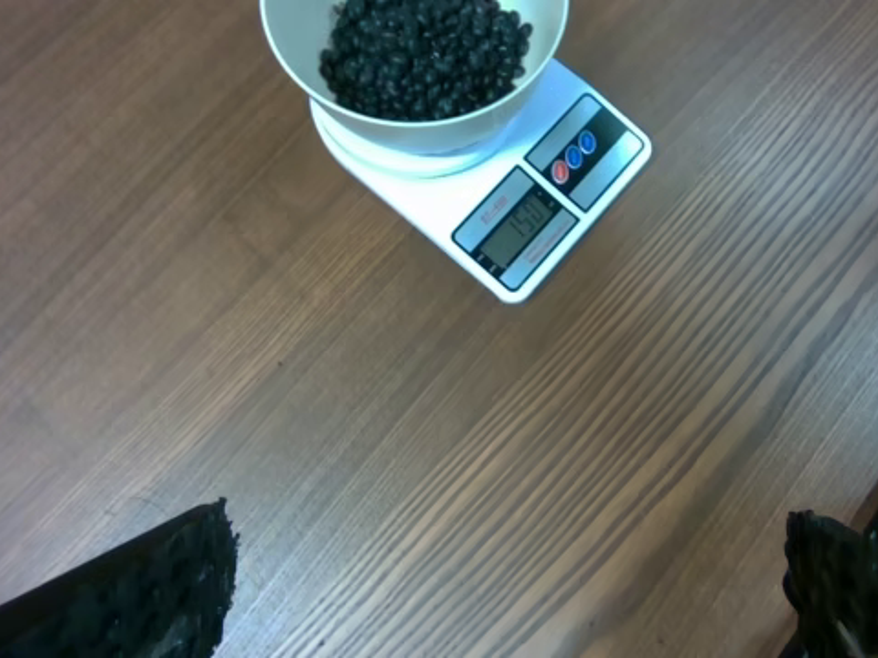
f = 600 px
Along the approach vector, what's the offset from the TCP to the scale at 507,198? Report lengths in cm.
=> 31.3 cm
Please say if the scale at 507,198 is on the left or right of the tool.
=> left
